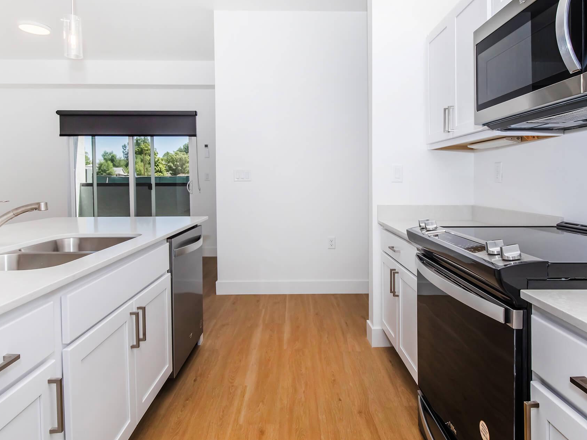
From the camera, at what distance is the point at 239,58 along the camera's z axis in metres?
3.44

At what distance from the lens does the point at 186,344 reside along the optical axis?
7.14 ft

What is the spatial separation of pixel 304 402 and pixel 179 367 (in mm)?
722

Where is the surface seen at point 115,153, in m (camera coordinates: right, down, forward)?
(-2.67, -1.01, 5.43)

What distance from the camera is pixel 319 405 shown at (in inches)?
72.8

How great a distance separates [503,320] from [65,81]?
19.2 ft

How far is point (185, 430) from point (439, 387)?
3.67 feet

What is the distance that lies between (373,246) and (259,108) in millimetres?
1858

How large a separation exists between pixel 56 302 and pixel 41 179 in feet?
18.2

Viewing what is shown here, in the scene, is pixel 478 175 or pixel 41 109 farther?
pixel 41 109

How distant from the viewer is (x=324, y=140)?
3.55 metres

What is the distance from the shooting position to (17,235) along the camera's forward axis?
5.68 feet

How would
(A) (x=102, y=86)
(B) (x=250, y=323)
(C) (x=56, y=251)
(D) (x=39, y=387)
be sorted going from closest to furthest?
1. (D) (x=39, y=387)
2. (C) (x=56, y=251)
3. (B) (x=250, y=323)
4. (A) (x=102, y=86)

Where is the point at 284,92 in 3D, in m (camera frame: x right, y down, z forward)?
(-0.08, -1.26, 3.48)

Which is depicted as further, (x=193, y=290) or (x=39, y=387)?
(x=193, y=290)

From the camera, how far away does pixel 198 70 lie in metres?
4.96

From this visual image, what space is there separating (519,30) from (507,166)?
0.97 metres

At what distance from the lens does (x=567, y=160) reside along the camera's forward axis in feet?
5.28

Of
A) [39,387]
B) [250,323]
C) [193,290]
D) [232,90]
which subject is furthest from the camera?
[232,90]

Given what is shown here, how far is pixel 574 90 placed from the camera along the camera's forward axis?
3.39ft

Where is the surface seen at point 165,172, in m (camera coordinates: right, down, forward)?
(-1.94, -0.73, 5.50)

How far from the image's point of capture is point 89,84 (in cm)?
504
